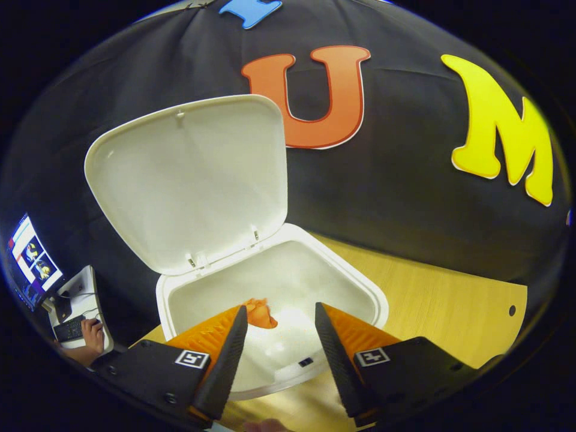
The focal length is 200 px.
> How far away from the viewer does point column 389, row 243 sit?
I'd estimate 480 millimetres.
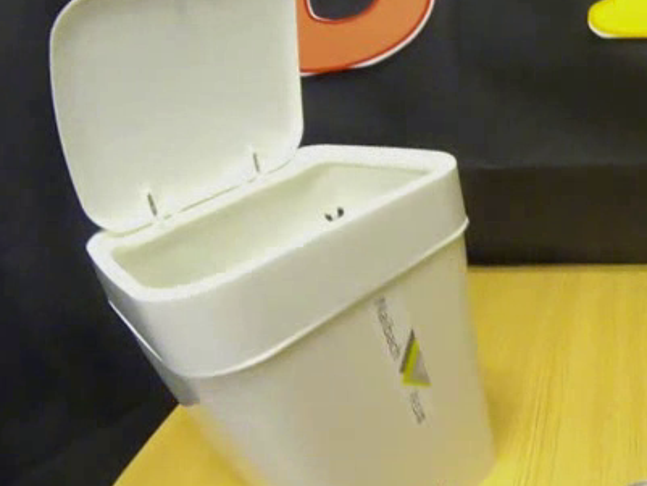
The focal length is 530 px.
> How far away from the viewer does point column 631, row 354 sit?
I'd estimate 429 millimetres.
